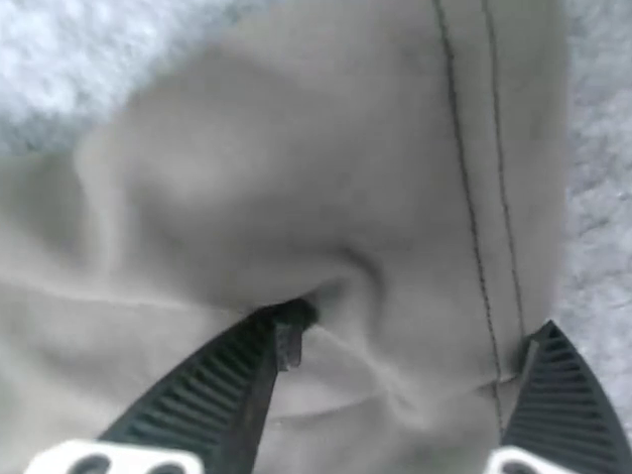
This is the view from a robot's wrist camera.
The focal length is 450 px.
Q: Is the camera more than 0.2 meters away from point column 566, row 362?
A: no
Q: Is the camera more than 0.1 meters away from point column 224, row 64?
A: no
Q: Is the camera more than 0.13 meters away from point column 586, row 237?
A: no
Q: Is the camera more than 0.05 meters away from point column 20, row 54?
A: yes
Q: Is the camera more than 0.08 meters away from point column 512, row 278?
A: yes
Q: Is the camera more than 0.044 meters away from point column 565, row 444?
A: yes
